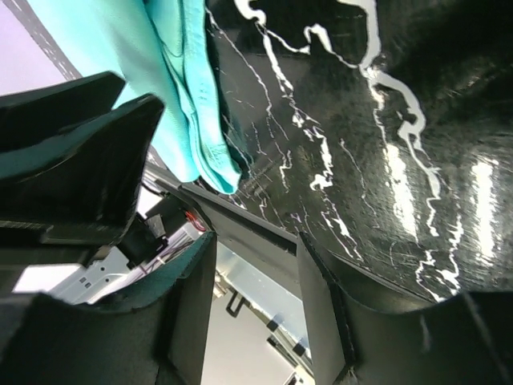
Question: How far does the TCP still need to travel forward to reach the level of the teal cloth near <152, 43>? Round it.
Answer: 10 cm.

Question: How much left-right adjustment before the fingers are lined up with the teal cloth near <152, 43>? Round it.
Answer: For the teal cloth near <152, 43>: 6 cm to the left.

